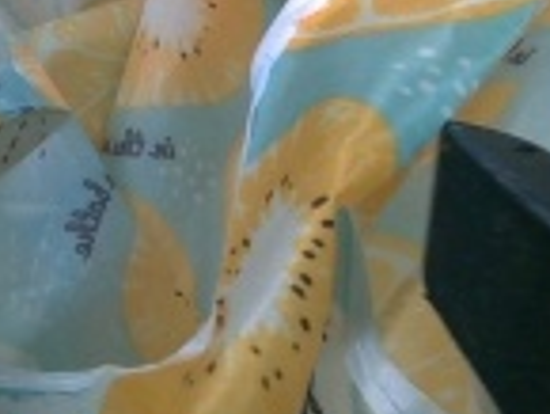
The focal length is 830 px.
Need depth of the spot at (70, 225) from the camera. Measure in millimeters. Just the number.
145

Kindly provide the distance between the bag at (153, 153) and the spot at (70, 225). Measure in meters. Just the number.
0.021

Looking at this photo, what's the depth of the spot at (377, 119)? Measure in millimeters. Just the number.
98

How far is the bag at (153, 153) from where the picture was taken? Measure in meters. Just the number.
0.152

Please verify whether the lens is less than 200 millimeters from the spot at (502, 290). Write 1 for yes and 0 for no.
1

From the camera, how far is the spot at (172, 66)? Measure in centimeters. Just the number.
15.4

